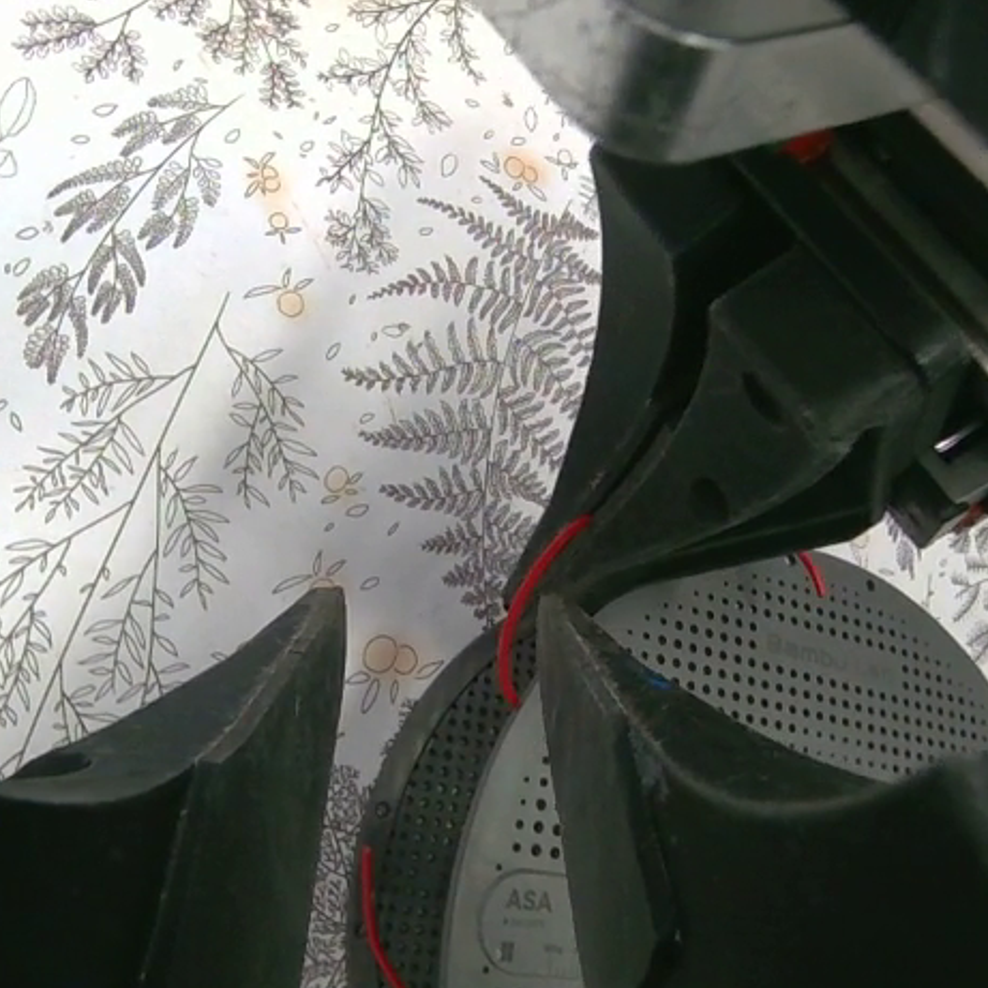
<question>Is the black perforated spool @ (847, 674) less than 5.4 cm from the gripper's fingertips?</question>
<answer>no</answer>
